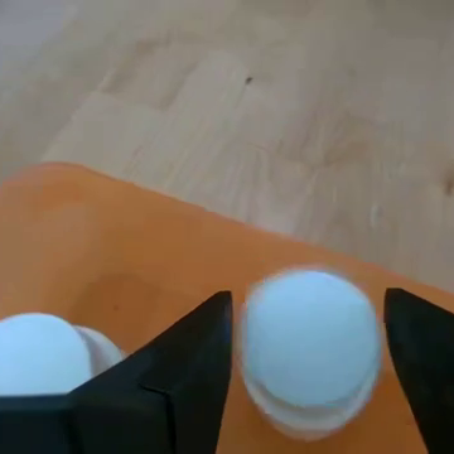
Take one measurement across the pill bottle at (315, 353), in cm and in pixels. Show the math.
Physical size ≈ 3.0 cm
Endpoints: (242, 353), (381, 353)
Size in pixels = 381 - 242 = 139 px
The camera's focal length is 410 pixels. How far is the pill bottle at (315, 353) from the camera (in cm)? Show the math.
Depth = focal length · physical size / size in pixels = 410 · 3.0 / 139 = 8.8 cm
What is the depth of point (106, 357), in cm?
9.9
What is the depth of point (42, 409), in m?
0.035
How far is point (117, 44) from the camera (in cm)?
24.6
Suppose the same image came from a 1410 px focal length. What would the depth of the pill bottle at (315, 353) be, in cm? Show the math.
Depth = focal length · physical size / size in pixels = 1410 · 3.0 / 139 = 30.4 cm
